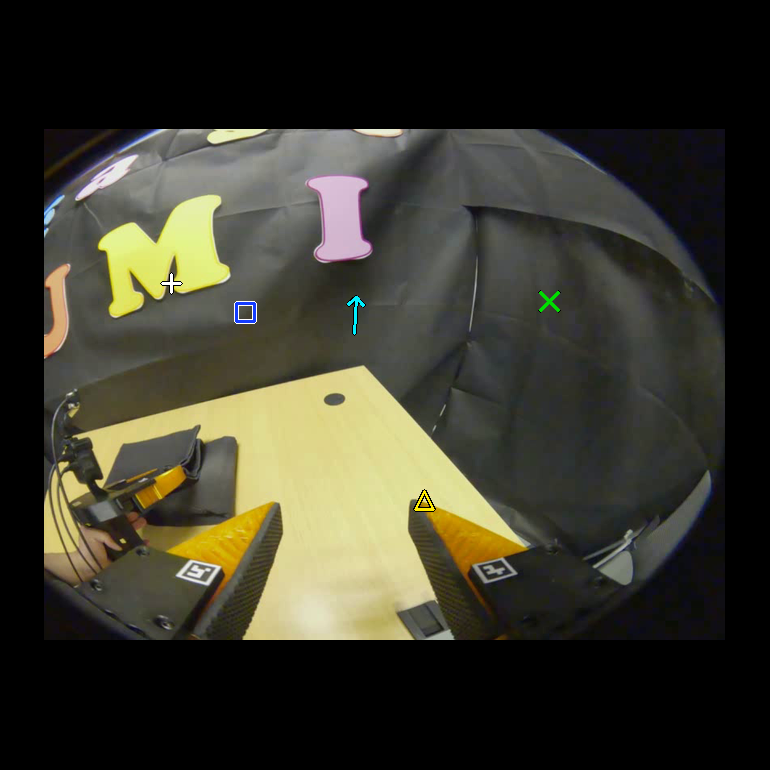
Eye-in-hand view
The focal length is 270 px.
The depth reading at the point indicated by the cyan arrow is 0.698 m.
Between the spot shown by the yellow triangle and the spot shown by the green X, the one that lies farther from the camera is the spot shown by the green X.
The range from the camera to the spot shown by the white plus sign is 0.419 m.
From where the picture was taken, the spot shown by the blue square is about 0.555 m away.
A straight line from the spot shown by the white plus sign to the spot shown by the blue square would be 0.223 m long.
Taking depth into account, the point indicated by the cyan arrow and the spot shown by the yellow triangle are 0.603 m apart.
